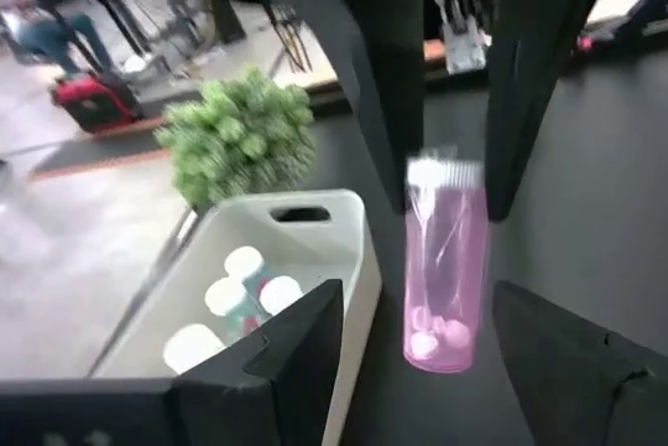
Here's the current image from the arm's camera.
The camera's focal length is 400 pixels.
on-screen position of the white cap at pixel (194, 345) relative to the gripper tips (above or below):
below
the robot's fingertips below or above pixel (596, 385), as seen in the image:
above
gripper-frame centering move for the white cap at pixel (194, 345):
13 cm left, then 11 cm down
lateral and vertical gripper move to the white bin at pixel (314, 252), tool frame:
7 cm left, then 9 cm down
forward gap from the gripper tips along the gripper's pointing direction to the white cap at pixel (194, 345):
12 cm
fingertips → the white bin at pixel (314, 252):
25 cm
